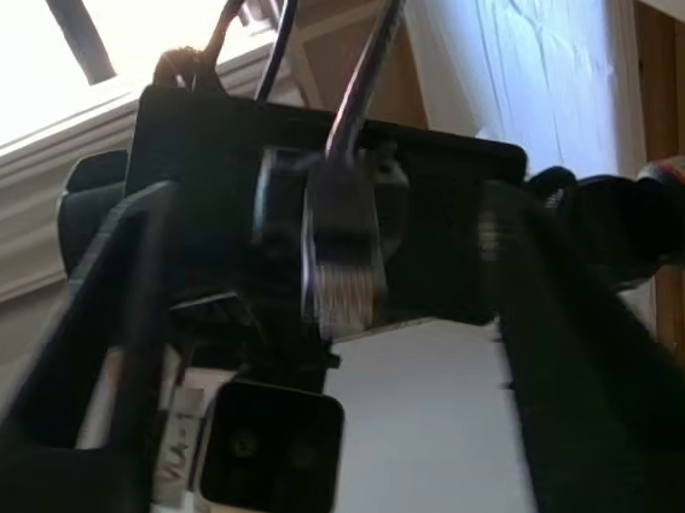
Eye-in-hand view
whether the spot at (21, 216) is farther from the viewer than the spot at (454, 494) Yes.
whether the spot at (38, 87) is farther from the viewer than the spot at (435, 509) Yes.
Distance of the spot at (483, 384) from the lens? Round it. Approx. 2.7 m.
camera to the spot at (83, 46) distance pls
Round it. Approx. 2.8 m.
